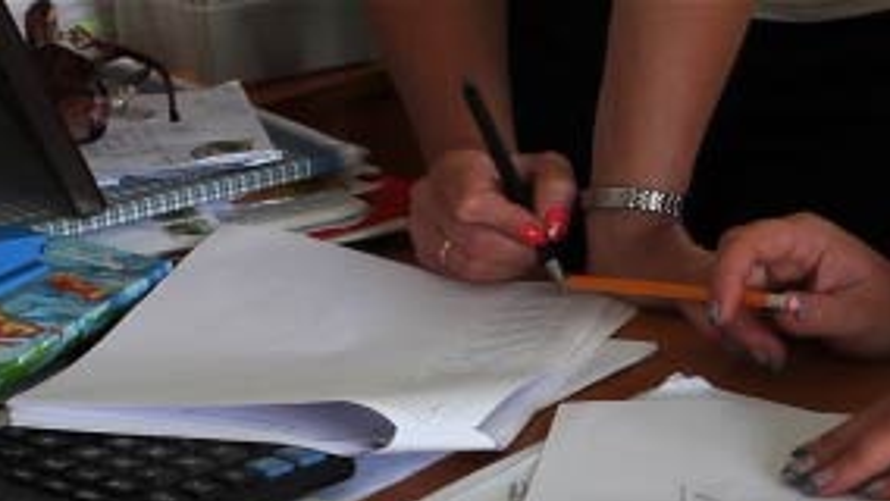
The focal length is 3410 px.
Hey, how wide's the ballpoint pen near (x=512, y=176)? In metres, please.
The real-world width of the ballpoint pen near (x=512, y=176) is close to 0.01 m.
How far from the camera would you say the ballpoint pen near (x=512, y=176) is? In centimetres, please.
In camera coordinates, the ballpoint pen near (x=512, y=176) has a depth of 175 cm.
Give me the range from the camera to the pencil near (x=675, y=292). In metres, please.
Along the camera's viewing axis, the pencil near (x=675, y=292) is 1.64 m out.
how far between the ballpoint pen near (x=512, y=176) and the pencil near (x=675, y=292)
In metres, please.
The vector from the ballpoint pen near (x=512, y=176) to the pencil near (x=675, y=292) has a length of 0.16 m.
